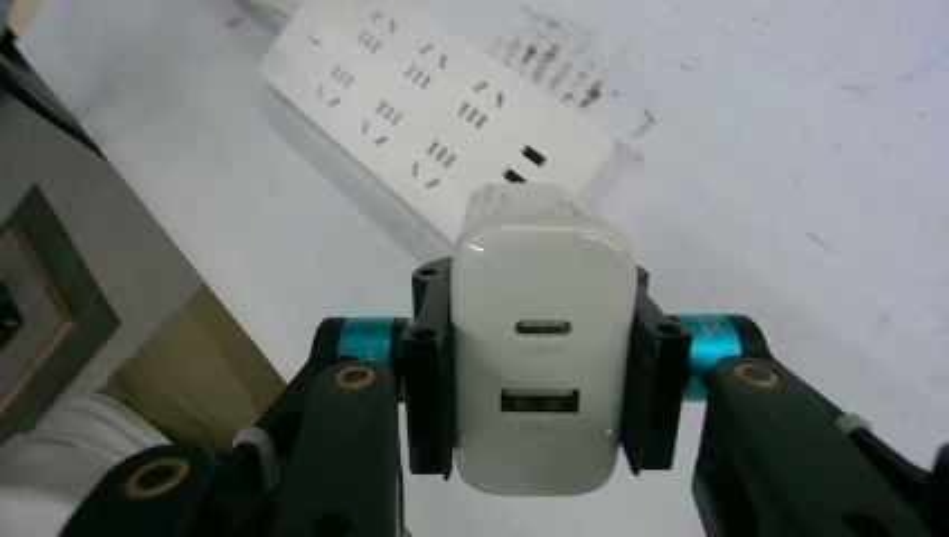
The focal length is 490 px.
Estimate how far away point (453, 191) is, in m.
0.24
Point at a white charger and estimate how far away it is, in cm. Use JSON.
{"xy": [540, 347], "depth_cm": 8.6}
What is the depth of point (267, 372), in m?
0.47
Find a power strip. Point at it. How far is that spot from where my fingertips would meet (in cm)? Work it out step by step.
Where the fingertips would meet: at (512, 305), depth: about 11.2 cm
Power strip: at (437, 112), depth: about 25.3 cm
Ahead = object depth - fingertip depth = 25.3 - 11.2 = 14.1 cm
Right of the fingertips: about -2.7 cm
Down from the fingertips: about -9.0 cm
Straight-line distance = sqrt(ahead^2 + right^2 + down^2) = sqrt(14.1^2 + (-2.7)^2 + (-9.0)^2) = 16.9 cm
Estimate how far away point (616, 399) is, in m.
0.09
